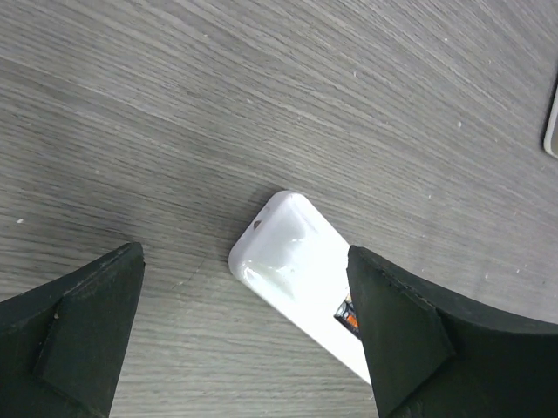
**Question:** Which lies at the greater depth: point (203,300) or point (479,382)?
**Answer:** point (203,300)

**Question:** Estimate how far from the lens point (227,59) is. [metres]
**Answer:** 0.163

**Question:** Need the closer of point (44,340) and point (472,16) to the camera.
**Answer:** point (44,340)

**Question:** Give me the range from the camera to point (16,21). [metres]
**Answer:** 0.121

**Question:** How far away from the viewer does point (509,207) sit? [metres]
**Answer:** 0.302

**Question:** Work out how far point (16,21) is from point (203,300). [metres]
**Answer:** 0.130

